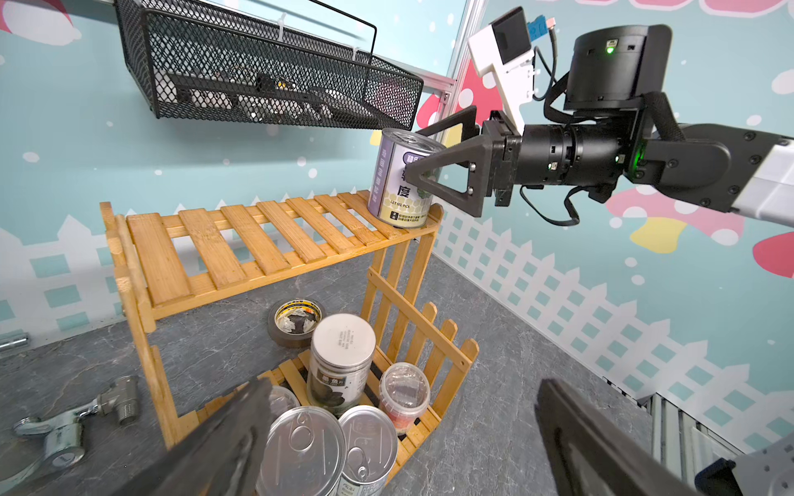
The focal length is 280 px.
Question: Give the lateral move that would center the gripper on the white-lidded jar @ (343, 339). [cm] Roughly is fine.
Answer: left: 8

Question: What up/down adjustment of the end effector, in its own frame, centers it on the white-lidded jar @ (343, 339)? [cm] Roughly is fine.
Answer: down: 18

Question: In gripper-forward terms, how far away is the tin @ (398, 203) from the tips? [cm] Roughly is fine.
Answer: 22

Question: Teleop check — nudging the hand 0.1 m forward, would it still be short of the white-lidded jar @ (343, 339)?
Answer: yep

